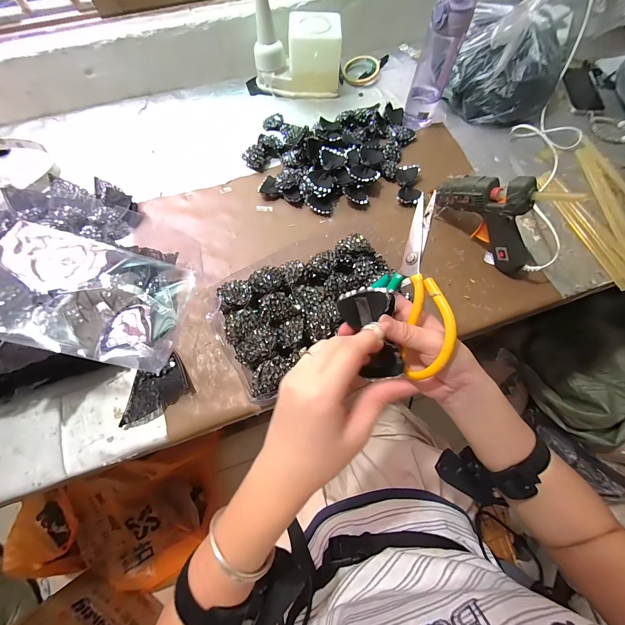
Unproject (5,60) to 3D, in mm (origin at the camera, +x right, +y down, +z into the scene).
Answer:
(-603, -495, 533)

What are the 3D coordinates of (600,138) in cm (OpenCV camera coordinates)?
(64.8, -39.3, 62.0)

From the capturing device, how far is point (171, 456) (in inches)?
31.95

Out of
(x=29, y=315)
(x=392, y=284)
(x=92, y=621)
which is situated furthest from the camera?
(x=92, y=621)

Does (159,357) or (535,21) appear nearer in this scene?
(159,357)

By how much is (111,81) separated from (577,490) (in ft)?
3.548

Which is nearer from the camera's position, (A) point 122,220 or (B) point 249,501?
(B) point 249,501

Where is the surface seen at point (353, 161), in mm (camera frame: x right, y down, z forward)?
(84, -311, 564)

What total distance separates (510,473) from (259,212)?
21.51 inches

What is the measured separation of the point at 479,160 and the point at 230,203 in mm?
550

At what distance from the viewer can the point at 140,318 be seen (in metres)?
0.422

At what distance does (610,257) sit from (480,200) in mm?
305

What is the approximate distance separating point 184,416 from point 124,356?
0.406ft

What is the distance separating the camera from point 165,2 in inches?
23.12

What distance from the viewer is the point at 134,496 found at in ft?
2.555

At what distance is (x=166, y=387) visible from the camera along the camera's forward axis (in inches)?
16.46

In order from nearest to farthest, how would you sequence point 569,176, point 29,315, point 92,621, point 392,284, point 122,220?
point 392,284 → point 29,315 → point 122,220 → point 569,176 → point 92,621

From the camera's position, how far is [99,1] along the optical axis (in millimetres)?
552

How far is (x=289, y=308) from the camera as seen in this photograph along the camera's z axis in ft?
1.350

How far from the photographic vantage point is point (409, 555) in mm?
307

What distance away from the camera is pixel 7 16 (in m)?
0.606

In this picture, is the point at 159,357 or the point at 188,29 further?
the point at 188,29

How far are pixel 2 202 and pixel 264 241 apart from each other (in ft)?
1.720
